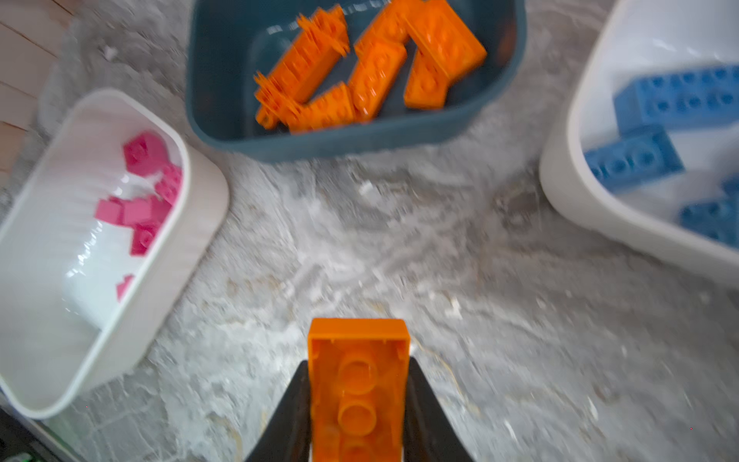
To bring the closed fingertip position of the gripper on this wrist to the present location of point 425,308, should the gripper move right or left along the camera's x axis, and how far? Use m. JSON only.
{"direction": "right", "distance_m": 0.060}

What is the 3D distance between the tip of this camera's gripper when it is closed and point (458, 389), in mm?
144

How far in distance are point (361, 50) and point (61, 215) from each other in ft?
1.108

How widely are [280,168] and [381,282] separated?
14.0 cm

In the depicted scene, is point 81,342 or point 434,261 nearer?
point 434,261

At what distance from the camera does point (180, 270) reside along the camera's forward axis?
0.233 metres

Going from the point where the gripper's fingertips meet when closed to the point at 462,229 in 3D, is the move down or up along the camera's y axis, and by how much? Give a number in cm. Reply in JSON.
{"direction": "up", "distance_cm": 4.8}

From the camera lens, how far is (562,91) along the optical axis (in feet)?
0.664

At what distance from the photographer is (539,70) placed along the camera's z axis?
20.8 cm

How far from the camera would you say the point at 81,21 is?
1.175ft

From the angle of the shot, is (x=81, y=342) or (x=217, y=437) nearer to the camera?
(x=217, y=437)

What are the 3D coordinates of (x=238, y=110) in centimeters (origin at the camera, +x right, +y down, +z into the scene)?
(-11.1, -10.7, 25.4)

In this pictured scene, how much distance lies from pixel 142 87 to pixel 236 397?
349mm

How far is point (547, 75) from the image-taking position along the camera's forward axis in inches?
8.13

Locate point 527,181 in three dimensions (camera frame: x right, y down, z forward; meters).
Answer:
(0.138, -0.033, 0.201)

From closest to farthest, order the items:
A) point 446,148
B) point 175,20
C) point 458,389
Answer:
point 458,389 → point 446,148 → point 175,20

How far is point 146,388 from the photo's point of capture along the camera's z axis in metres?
0.256

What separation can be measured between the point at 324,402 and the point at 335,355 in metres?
0.014

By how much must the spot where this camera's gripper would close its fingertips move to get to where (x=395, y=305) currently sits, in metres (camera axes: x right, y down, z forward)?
(0.037, 0.010, 0.118)

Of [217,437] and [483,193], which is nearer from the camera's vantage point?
[483,193]

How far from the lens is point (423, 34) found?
208 millimetres

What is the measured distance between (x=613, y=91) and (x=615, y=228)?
0.109 m

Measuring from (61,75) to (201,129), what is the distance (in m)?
0.346

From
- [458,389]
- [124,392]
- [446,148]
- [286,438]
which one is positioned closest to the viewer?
[286,438]

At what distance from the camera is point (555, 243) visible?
0.191 metres

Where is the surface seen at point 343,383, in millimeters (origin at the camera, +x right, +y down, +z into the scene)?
(-3, 45, 79)

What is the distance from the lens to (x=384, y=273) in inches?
8.56
